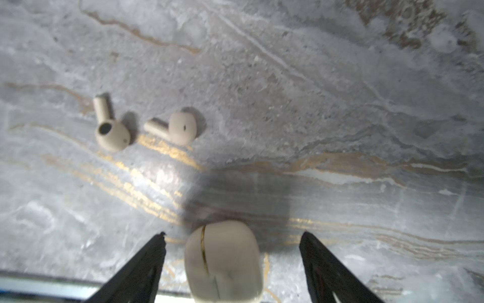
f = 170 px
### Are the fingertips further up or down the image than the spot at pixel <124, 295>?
up

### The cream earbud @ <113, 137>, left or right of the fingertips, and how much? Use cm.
left: 6.3

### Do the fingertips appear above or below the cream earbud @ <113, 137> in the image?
below

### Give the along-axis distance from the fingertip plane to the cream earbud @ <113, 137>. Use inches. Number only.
0.9

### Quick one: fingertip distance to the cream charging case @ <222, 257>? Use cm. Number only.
0.9

